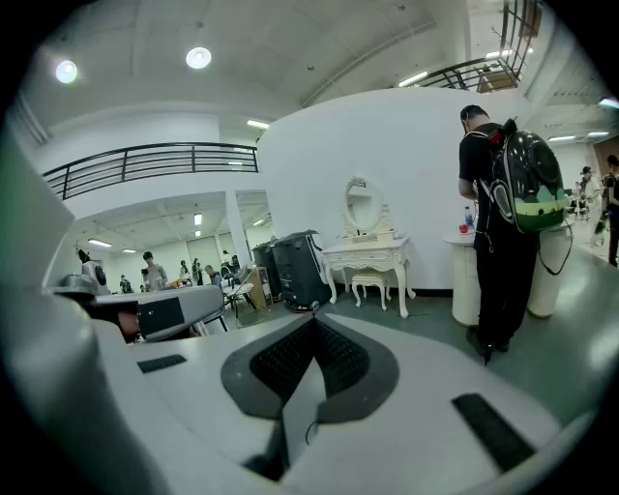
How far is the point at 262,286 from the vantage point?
2247mm

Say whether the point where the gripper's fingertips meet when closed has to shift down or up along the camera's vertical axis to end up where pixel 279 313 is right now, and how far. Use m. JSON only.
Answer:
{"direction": "down", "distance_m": 0.949}

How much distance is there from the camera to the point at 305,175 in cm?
229.0

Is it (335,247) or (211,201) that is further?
(211,201)

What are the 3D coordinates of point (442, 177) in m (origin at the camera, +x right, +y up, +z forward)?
(1.262, 0.664, 1.065)

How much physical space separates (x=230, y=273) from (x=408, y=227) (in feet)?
9.74

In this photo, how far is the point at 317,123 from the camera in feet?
6.12

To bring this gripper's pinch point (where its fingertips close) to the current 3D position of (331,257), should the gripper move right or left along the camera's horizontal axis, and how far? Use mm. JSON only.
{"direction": "right", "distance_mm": 236}

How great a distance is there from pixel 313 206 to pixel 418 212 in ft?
4.90

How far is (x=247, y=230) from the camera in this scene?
249.30 inches

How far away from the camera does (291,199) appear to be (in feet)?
8.73

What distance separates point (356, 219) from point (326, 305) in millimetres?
1233

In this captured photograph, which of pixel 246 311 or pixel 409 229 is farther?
pixel 246 311

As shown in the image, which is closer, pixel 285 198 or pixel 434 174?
pixel 434 174

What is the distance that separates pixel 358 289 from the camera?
2.12 m

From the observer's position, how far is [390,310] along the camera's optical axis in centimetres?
142.9

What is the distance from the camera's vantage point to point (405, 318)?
1.22 m

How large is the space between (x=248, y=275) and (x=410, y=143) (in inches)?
113.01

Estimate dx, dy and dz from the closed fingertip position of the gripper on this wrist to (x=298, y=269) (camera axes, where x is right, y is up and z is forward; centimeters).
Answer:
(-17.1, -24.7, 172.0)

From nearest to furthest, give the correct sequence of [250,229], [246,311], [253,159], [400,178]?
[400,178], [246,311], [253,159], [250,229]

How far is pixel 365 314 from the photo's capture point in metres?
1.51

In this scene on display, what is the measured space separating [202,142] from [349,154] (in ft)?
10.81

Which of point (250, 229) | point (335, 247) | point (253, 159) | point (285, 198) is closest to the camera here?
point (335, 247)

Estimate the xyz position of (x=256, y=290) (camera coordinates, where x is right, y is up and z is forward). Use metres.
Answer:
(-0.927, -0.749, 2.291)

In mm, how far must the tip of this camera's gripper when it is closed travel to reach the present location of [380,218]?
1743

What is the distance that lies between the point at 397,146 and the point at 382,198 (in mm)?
609

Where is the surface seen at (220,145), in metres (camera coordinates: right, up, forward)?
(-2.192, 2.377, 2.728)
